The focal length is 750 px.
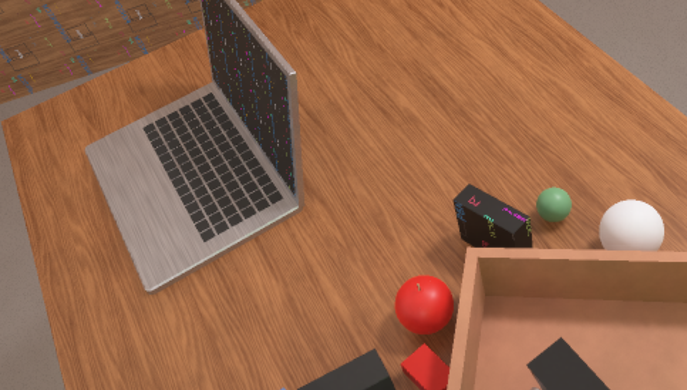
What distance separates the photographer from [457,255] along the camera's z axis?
33.51 inches

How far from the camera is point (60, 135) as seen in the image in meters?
1.18

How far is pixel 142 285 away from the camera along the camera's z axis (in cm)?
92.9

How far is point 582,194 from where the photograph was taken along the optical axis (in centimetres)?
86.2

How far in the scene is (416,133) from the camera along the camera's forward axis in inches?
39.26

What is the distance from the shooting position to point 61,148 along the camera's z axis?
115.9cm

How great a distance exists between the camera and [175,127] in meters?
1.11

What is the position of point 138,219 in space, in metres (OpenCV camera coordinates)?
(-0.262, 0.033, 1.002)

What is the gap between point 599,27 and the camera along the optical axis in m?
2.47

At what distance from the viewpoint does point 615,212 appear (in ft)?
2.49
